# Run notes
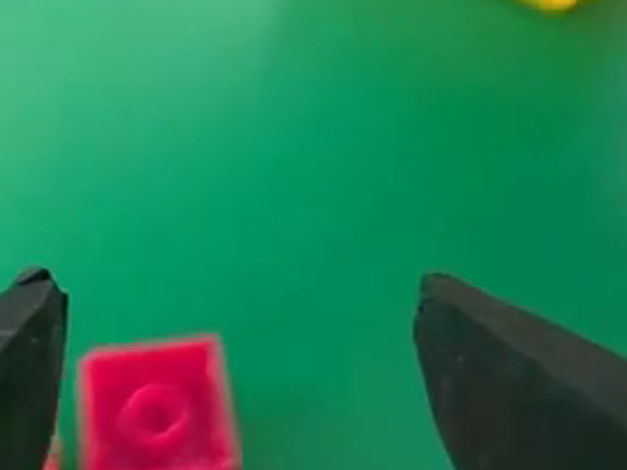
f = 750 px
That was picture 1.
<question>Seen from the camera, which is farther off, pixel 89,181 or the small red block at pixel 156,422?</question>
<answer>pixel 89,181</answer>
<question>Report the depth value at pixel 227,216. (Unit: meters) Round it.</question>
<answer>0.24</answer>
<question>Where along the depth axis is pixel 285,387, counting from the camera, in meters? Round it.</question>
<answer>0.21</answer>
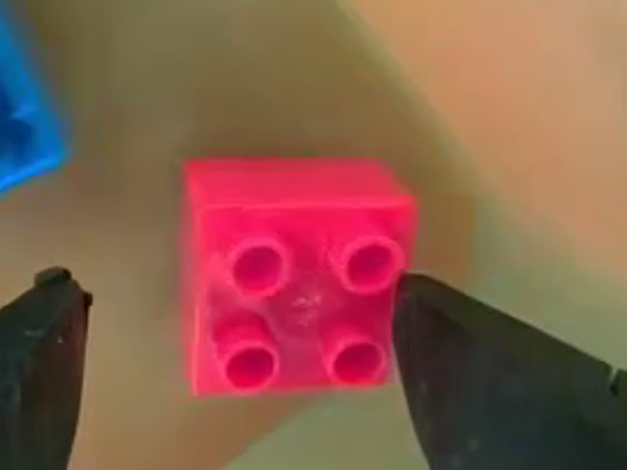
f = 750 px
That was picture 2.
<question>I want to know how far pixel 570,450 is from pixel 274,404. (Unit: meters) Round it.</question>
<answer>0.09</answer>
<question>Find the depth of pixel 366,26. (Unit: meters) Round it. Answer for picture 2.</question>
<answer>0.13</answer>
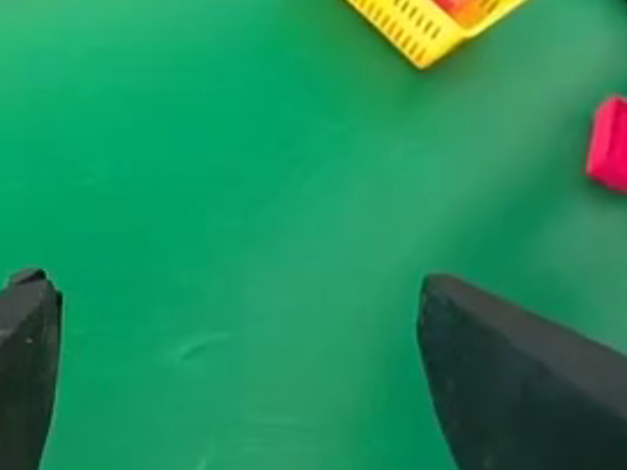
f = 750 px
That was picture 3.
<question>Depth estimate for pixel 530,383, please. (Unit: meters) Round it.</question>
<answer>0.09</answer>
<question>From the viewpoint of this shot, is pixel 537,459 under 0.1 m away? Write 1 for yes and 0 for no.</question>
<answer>1</answer>
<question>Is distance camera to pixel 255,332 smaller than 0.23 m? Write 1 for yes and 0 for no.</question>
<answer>0</answer>
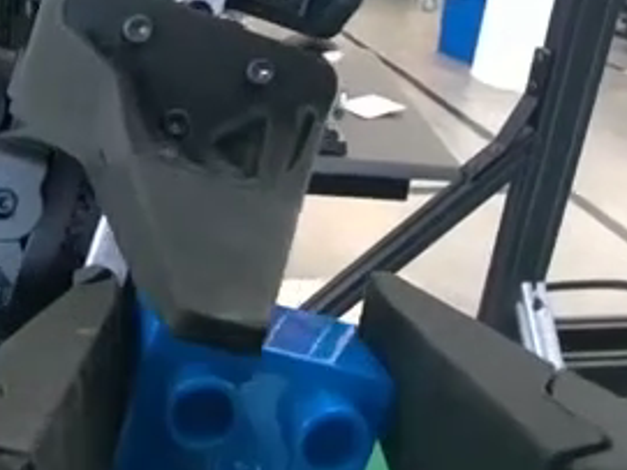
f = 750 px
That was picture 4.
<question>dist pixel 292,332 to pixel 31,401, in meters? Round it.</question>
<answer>0.04</answer>
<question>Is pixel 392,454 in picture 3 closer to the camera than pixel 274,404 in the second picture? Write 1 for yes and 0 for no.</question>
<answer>0</answer>
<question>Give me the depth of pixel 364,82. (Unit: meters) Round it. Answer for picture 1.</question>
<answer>0.29</answer>
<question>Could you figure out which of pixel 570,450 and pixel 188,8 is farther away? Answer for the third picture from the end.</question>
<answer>pixel 188,8</answer>
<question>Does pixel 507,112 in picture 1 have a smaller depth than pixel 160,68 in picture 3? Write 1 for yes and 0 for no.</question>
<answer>1</answer>
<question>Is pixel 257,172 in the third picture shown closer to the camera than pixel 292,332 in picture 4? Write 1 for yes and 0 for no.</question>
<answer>0</answer>
